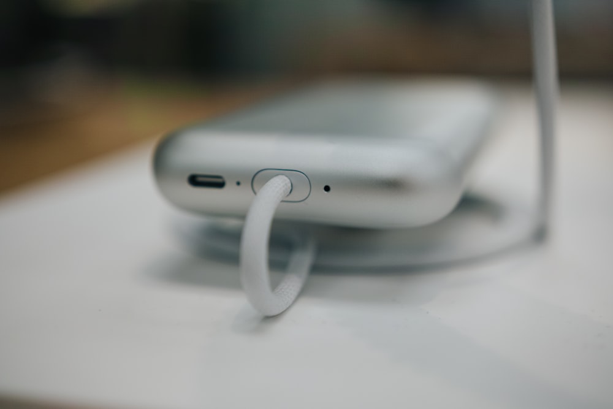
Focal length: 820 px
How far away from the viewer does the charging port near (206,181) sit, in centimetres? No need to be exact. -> 20
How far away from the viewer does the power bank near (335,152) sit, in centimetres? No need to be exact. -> 19
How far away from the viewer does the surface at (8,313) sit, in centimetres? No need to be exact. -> 19
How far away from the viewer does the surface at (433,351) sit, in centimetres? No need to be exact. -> 17
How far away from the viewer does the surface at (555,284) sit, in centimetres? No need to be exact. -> 20
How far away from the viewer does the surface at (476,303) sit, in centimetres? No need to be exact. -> 19
